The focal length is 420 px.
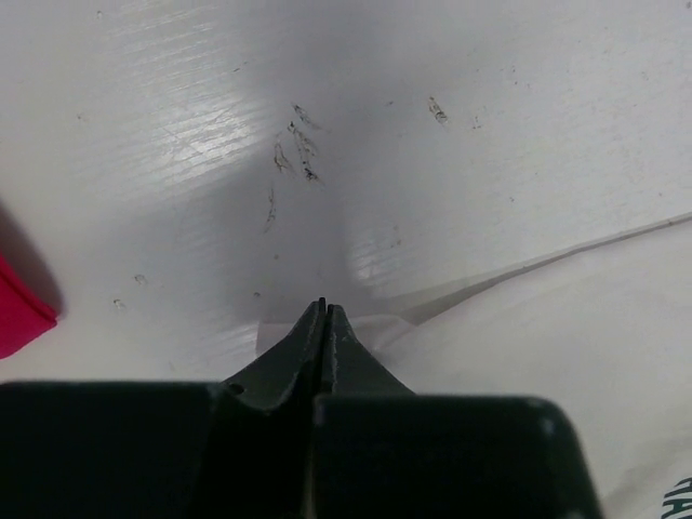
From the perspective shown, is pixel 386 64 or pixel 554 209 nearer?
pixel 386 64

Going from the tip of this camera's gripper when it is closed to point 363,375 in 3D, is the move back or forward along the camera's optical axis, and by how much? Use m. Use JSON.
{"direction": "back", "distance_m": 0.065}

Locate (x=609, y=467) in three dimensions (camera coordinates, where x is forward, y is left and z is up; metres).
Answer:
(0.207, -0.131, -0.102)

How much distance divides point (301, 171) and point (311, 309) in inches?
1.82

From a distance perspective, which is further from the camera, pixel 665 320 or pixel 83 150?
pixel 665 320

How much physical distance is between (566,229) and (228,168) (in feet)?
0.413

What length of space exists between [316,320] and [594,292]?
0.396ft

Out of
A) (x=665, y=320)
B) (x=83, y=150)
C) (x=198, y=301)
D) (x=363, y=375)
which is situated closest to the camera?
(x=363, y=375)

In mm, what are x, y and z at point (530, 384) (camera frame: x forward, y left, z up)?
(184, -82, -54)

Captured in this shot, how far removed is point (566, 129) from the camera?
0.147 m

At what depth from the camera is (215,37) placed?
0.125 m

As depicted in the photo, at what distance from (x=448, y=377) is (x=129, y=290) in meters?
0.129

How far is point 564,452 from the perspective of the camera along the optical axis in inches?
1.22

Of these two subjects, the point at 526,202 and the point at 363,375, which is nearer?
the point at 363,375

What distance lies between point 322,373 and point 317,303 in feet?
0.170

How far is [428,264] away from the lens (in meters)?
0.159

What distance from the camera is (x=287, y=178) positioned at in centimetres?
14.2

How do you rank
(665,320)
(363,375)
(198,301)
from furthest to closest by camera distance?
(665,320), (198,301), (363,375)

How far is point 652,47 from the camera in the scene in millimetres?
140

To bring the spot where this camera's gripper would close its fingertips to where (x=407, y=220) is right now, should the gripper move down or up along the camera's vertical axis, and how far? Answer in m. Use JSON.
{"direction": "up", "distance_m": 0.033}

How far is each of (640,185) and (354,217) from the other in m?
0.109

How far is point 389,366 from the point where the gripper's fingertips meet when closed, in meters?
0.042

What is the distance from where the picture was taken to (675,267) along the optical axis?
17.2 cm

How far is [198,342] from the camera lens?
15.9 centimetres

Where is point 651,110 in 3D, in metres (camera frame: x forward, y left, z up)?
(0.148, -0.109, 0.054)

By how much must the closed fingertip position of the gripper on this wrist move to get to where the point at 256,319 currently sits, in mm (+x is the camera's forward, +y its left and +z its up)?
(9, 27, -4)

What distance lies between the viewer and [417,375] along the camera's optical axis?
6.92 inches
